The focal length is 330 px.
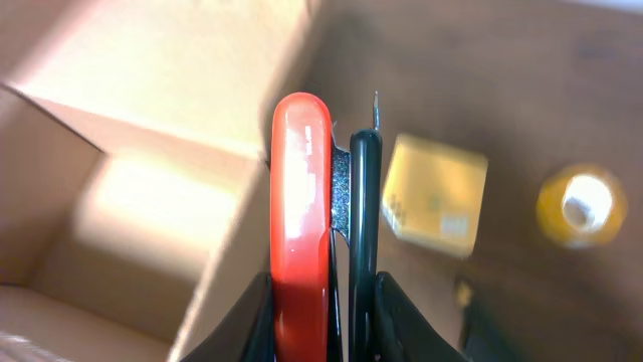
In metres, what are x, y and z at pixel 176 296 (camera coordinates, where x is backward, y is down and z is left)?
(-0.267, 0.096, 0.117)

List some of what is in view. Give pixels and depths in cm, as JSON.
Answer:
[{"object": "yellow tape roll", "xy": [578, 205], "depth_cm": 27.0}]

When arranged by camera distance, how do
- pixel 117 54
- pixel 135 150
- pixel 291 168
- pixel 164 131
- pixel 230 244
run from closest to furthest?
pixel 291 168 → pixel 230 244 → pixel 164 131 → pixel 117 54 → pixel 135 150

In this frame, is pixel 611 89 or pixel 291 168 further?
pixel 611 89

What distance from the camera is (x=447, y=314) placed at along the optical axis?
25.4 centimetres

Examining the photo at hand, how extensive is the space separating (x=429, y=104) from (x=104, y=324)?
347 millimetres

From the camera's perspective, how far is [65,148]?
272mm

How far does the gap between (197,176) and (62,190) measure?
11.8 cm

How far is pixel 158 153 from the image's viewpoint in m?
0.261

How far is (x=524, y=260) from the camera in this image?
26.7 centimetres

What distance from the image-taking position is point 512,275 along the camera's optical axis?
264 millimetres

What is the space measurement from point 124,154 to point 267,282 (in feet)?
0.884

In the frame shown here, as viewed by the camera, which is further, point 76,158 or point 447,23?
point 447,23

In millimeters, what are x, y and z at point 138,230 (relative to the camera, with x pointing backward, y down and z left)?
(-290, 46, 161)

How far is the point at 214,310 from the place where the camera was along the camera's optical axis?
18.3 centimetres

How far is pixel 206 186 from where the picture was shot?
0.297 metres

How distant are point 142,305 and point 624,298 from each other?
385 millimetres

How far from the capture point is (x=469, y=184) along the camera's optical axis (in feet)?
0.928
